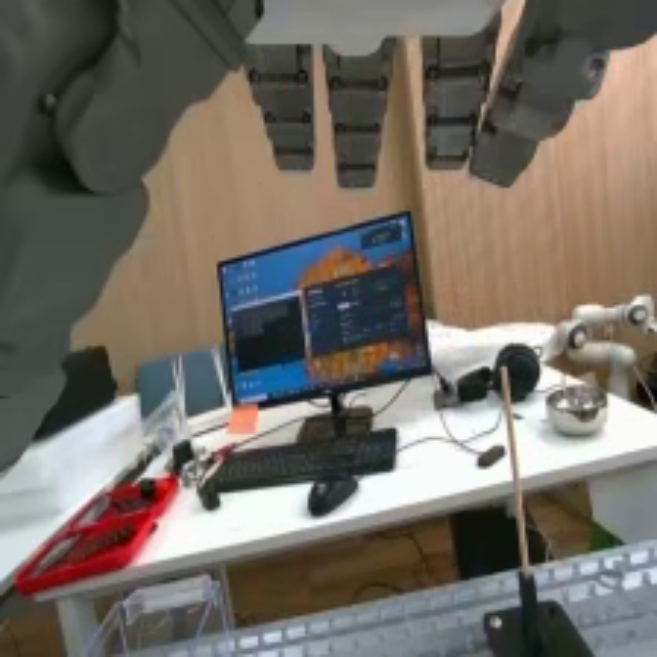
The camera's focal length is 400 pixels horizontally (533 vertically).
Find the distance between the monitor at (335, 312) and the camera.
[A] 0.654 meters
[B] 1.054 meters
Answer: [B] 1.054 meters
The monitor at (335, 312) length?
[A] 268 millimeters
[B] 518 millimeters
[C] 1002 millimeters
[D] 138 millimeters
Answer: [B] 518 millimeters
